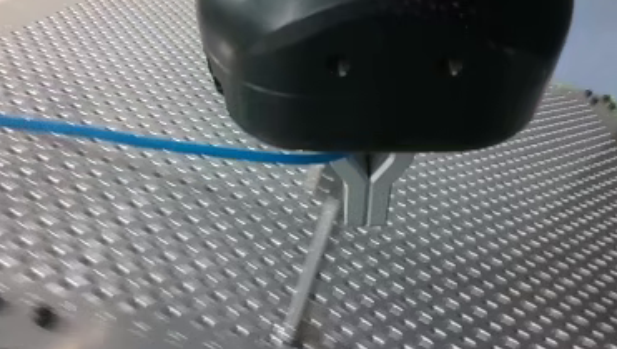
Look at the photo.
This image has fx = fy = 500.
**depth of the thin post located at (310, 275)
Roughly is fine. Answer in a sentence.**
The camera sees the thin post located at (310, 275) at a depth of 27 cm.

**How far back from the lens is the surface at (336, 348)? Roughly is fine. Answer in a sentence.**
The range from the camera to the surface at (336, 348) is 29 cm.

**I want to know how far the surface at (313, 253) is from the camera. Roughly is fine. Answer in a sentence.**
The depth at the surface at (313, 253) is 26 cm.

